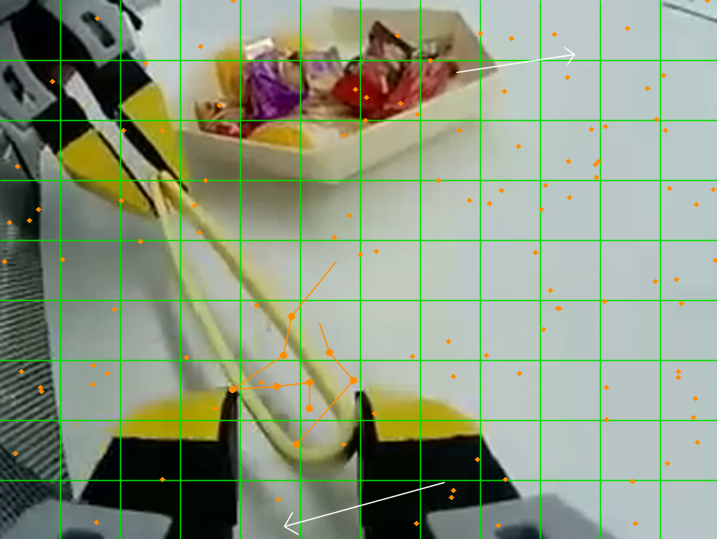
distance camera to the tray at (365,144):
215 millimeters
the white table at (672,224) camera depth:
181 millimeters
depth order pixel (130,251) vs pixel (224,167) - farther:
pixel (224,167)
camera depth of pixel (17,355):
178 millimeters
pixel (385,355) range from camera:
167 millimeters
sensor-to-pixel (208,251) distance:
220 millimeters
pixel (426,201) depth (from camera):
220 millimeters
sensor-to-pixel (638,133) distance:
229 millimeters
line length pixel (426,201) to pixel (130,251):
151 millimeters
